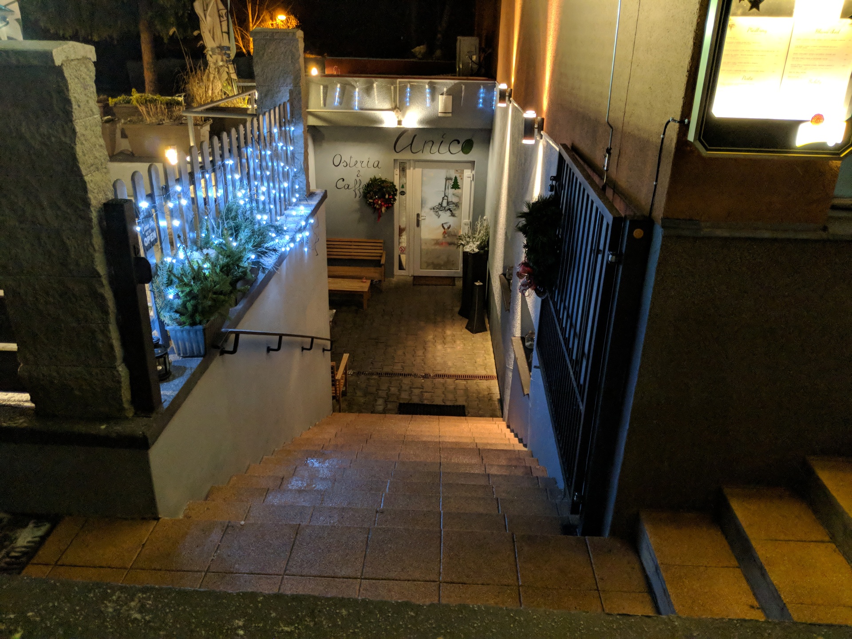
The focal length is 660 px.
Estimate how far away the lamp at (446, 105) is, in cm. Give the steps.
Edge pixels: (444, 91), (443, 116)
Actual size ≈ 39.2 cm
Apparent size = √((444 - 443)² + (116 - 91)²) = 25 px
Distance from the camera = focal length × actual size / apparent size = 660 × 39.2 / 25 = 1034.9 cm
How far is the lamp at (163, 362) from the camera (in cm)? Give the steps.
Edge pixels: (157, 338), (163, 380)
Actual size ≈ 19.9 cm
Apparent size = √((163 - 157)² + (380 - 338)²) = 42 px
Distance from the camera = focal length × actual size / apparent size = 660 × 19.9 / 42 = 312.7 cm
